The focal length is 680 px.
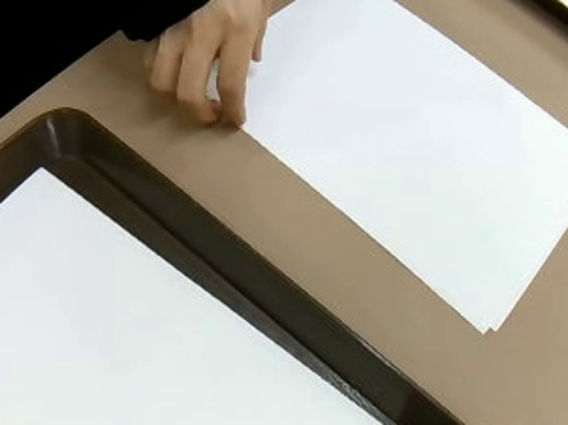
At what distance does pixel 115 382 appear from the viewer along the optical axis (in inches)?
15.48

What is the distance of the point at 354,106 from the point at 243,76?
104 millimetres

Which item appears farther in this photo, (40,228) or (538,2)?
(538,2)

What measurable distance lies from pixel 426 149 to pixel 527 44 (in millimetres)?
189

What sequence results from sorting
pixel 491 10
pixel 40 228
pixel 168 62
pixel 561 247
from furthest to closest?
pixel 491 10, pixel 561 247, pixel 168 62, pixel 40 228

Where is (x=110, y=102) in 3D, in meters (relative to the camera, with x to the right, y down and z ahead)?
(-0.131, -0.085, 0.503)

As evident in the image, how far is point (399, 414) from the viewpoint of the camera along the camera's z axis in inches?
15.93

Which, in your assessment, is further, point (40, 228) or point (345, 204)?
point (345, 204)

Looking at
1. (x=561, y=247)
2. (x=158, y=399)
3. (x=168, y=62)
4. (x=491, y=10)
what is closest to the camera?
(x=158, y=399)

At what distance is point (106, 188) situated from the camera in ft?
1.50

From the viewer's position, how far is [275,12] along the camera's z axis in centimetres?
57.7

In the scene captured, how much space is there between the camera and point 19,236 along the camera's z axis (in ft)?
1.41

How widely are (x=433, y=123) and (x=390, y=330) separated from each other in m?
0.19

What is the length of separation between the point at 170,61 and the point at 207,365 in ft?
0.70

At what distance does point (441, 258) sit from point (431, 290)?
28 millimetres

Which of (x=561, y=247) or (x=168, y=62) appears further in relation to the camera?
(x=561, y=247)

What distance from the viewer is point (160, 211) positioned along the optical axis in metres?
0.45

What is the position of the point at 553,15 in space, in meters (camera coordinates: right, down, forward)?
(0.276, -0.207, 0.646)

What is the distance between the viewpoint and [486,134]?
0.55m

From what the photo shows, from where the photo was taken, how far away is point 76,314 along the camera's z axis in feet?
1.35

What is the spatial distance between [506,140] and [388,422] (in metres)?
0.27

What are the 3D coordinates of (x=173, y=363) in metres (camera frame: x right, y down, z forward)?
(-0.067, 0.092, 0.405)

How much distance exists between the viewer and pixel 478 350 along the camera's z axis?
1.476ft
